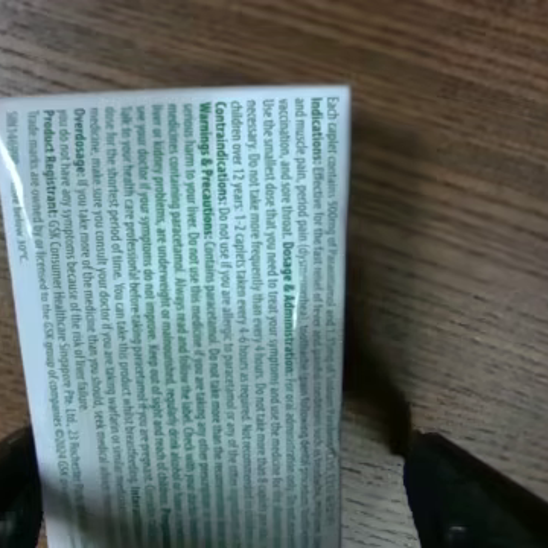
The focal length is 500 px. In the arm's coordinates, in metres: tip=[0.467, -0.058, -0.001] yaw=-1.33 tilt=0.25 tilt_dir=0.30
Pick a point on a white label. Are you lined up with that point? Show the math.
White label: pixel (172, 187)
Where the gripper would land: (236, 453)
Offset right in the image ≈ -0.008 m
Offset up in the image ≈ 0.050 m
Image right, in the arm's axes = (cos(yaw), sin(yaw)) = (cos(-1.33), sin(-1.33)) = (0.238, -0.971)
Image up, in the arm's axes = (-sin(yaw), cos(yaw)) = (0.971, 0.238)
Move = offset right · image right + offset up · image up = -0.008 · (0.238, -0.971) + 0.050 · (0.971, 0.238) = (0.047, 0.020) m
Goal = tip + move = (0.467, -0.058) + (0.047, 0.020) = (0.514, -0.038) m
Length of the move = √(0.047² + 0.020²) = 0.051 m
Lined up (within 0.02 m)? 0.051 ≥ 0.02, so no
